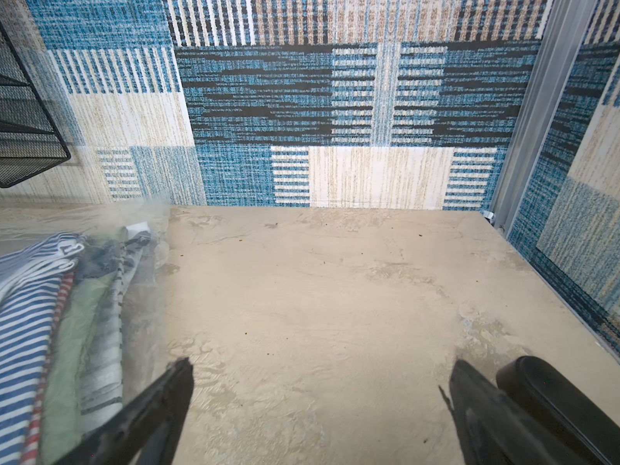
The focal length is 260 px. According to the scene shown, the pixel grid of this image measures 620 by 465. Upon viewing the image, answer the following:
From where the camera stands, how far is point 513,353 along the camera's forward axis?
0.802 ft

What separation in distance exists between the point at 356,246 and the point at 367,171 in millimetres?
142

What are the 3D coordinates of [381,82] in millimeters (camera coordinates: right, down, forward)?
(112, -216, 397)

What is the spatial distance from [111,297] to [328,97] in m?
0.391

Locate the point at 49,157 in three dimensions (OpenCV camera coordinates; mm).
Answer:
(-480, -130, 505)

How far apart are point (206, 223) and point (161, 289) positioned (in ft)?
0.547

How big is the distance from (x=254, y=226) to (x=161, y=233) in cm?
15.1

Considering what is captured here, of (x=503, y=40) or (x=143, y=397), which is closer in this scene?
(x=143, y=397)

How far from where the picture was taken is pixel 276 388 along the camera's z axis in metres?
0.223

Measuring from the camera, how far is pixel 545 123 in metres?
0.349

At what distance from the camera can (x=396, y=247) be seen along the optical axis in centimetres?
39.7

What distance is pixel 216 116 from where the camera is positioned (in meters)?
0.466

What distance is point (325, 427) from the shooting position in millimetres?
198

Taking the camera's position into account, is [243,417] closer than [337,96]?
Yes

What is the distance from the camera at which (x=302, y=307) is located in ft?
0.975

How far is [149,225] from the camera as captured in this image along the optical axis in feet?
1.552

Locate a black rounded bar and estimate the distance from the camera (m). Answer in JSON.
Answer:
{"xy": [550, 403], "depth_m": 0.144}

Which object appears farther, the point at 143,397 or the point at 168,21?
the point at 168,21
